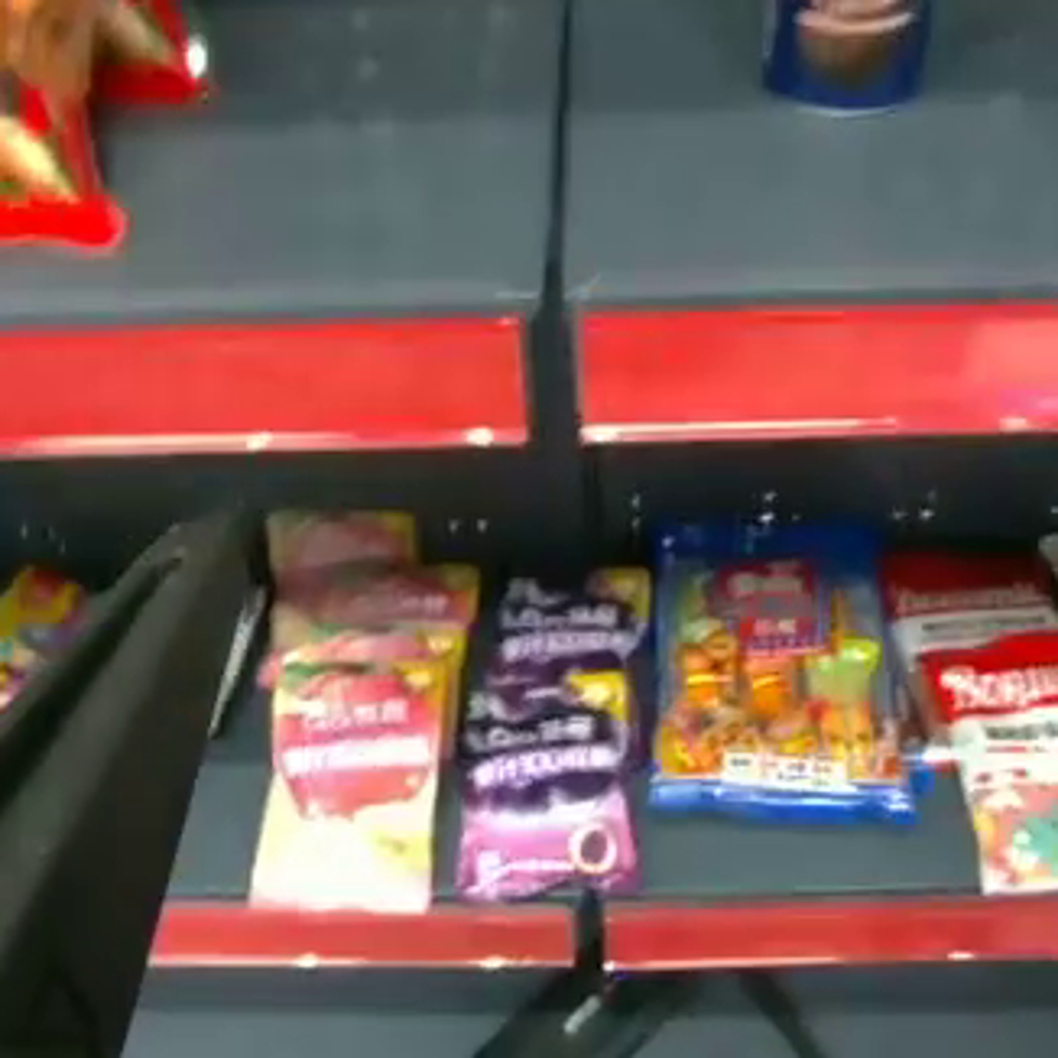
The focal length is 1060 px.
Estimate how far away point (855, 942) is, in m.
0.62
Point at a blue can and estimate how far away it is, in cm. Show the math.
Pixel: (877, 76)
Edge pixels: (767, 55), (923, 55)
Apparent span = 923 - 767 = 156 px
True span ≈ 5.8 cm
Depth = focal length * true span / apparent span = 1060 * 5.8 / 156 = 39.4 cm
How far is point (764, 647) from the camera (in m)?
0.69
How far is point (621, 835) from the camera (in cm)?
62.5
